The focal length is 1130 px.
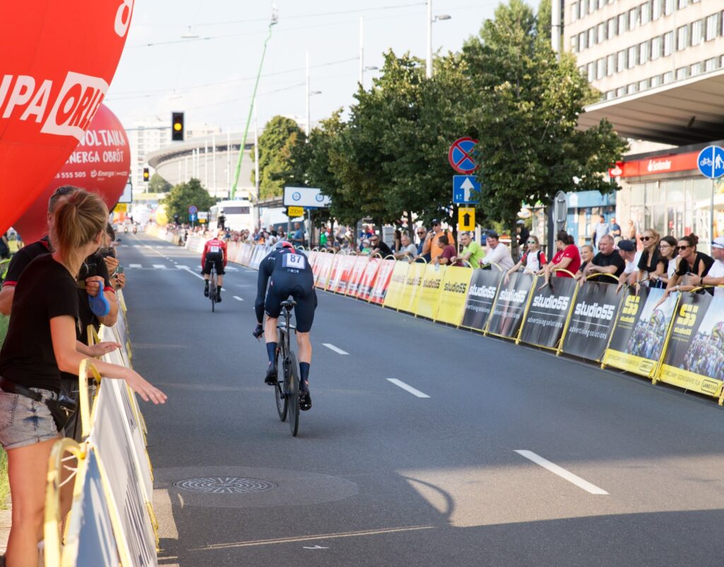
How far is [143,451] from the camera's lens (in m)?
6.91

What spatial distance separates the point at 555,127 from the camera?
2559cm

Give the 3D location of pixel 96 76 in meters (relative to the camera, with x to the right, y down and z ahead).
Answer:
(-1.22, -0.95, 5.22)

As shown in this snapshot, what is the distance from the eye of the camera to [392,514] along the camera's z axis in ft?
23.9

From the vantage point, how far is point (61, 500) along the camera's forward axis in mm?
5355

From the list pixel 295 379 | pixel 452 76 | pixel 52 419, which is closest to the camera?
pixel 52 419

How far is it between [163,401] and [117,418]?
42 centimetres

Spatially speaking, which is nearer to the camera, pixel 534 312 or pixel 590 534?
pixel 590 534

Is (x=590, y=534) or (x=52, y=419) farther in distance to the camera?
(x=590, y=534)

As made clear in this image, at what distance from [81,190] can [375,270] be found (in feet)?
81.5

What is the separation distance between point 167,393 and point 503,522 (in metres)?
6.23

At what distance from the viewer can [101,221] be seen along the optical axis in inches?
199

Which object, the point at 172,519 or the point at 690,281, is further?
the point at 690,281

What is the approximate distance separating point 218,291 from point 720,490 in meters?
18.5

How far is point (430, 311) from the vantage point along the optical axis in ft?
78.0

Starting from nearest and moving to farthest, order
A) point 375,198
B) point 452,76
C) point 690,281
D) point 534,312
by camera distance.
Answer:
point 690,281
point 534,312
point 452,76
point 375,198

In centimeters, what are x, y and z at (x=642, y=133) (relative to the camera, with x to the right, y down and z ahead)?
(873, -466, 3528)

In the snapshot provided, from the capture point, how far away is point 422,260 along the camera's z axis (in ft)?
95.7

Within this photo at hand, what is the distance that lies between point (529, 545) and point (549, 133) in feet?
65.3

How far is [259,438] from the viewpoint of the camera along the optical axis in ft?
32.3

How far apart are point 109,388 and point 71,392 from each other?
0.87 metres

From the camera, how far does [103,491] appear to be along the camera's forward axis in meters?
3.69

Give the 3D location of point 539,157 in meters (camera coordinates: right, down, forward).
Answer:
(4.04, -2.87, 25.72)
